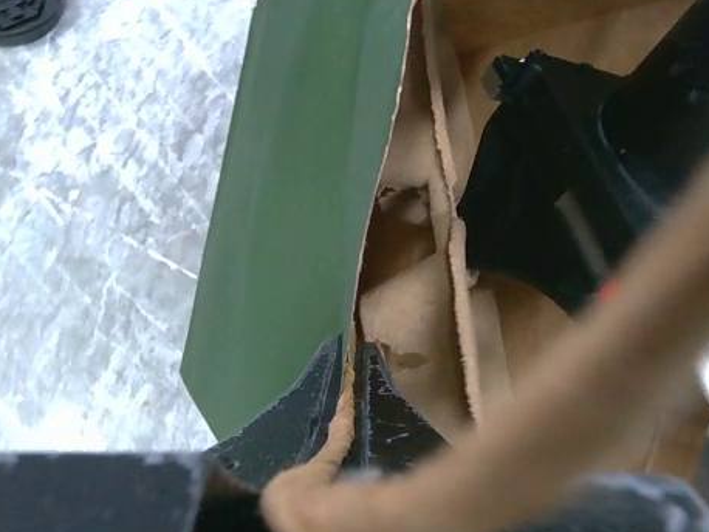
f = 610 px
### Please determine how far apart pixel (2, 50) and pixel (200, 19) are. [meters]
approx 0.147 m

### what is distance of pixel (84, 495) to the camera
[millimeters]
33 mm or so.

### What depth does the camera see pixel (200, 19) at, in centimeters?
It's roughly 50.0 cm from the lens.

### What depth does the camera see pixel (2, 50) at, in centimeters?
I'd say 45.1 cm.

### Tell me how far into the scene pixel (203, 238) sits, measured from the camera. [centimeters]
45.0 cm or so.

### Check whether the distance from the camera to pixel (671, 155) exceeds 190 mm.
No.

